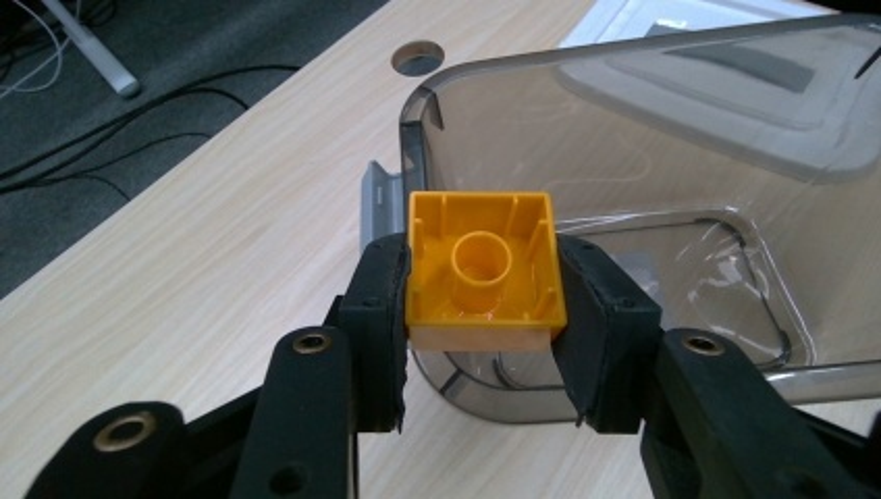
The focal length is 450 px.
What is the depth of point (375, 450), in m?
0.259
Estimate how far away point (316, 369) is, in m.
0.064
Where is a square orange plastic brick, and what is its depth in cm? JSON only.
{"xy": [481, 300], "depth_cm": 9.8}
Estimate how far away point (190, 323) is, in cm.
31.0
